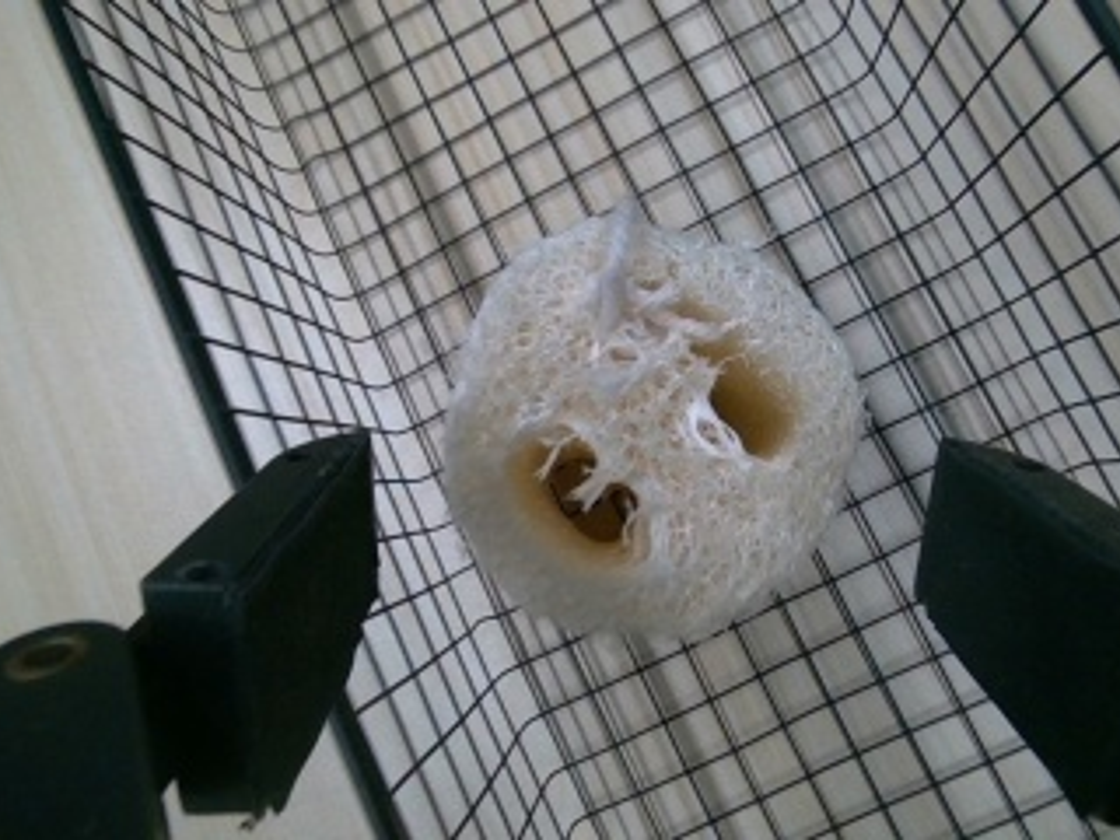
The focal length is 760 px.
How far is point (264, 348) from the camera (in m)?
0.207
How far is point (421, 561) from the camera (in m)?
0.196
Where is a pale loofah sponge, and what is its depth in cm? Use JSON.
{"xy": [652, 425], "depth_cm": 10.8}
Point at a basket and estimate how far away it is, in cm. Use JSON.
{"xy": [936, 148], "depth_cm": 18.3}
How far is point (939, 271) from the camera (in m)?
0.182
